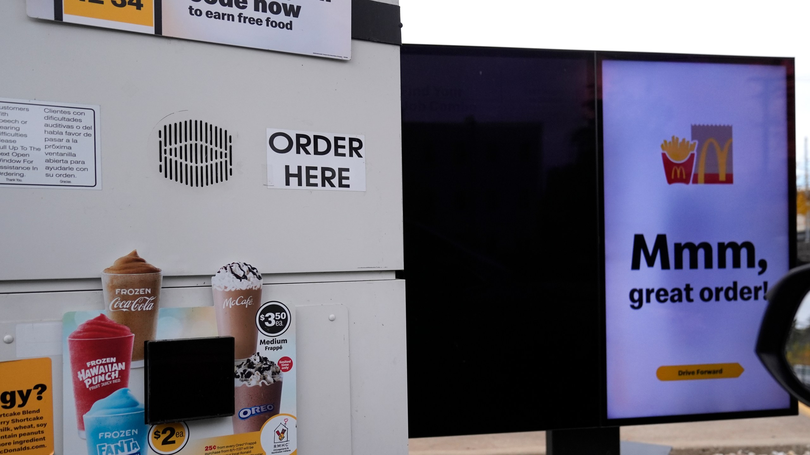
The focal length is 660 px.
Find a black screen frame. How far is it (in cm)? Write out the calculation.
Pixel: (599, 200)
Edge pixels: (605, 51), (689, 420)
Size in the image = √((689 - 605)² + (420 - 51)²) = 378 px
Actual size ≈ 127.9 cm
Distance = focal length · actual size / size in the image = 660 · 127.9 / 378 = 223.3 cm
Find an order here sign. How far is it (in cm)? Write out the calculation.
Pixel: (315, 160)
Edge pixels: (267, 156), (364, 164)
Size in the image = √((364 - 267)² + (164 - 156)²) = 97 px
Actual size ≈ 20.2 cm
Distance = focal length · actual size / size in the image = 660 · 20.2 / 97 = 137.4 cm
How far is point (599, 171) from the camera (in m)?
2.214
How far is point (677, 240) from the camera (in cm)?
225.0
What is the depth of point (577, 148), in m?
2.203
